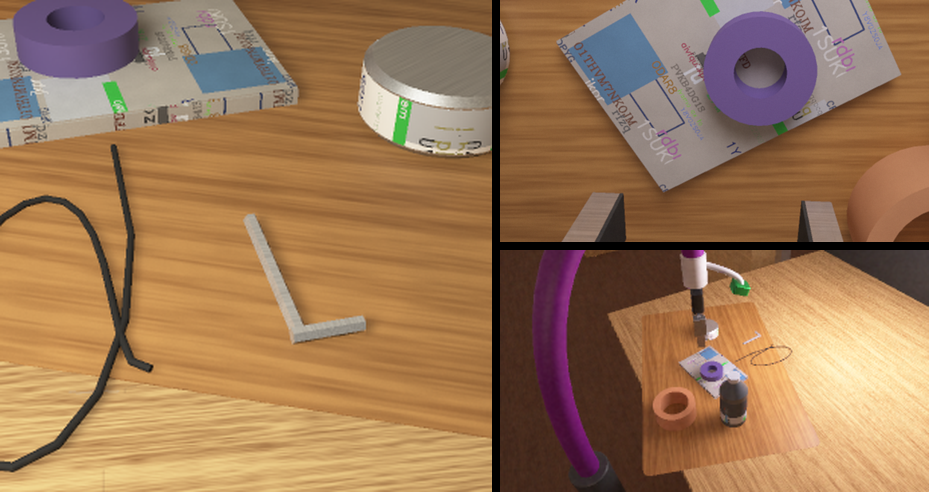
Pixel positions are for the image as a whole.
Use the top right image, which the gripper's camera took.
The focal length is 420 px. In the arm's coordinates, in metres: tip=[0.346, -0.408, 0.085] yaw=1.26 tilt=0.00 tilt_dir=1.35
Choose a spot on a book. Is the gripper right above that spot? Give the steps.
Book: at (686, 12)
Where the gripper would land: (727, 110)
Gap right in the image ≈ -0.027 m
Gap up in the image ≈ 0.055 m
Image right, in the arm's axes = (cos(yaw), sin(yaw)) = (cos(1.26), sin(1.26)) = (0.306, 0.952)
Image up, in the arm's axes = (-sin(yaw), cos(yaw)) = (-0.952, 0.306)
Move = gap right * image right + gap up * image up = -0.027 * (0.306, 0.952) + 0.055 * (-0.952, 0.306) = (-0.061, -0.009) m
Target = tip + move = (0.346, -0.408) + (-0.061, -0.009) = (0.285, -0.417) m
Length of the move = sqrt((-0.061)^2 + (-0.009)^2) = 0.062 m
Lined up (within 0.02 m)? 0.062 >= 0.02, so no
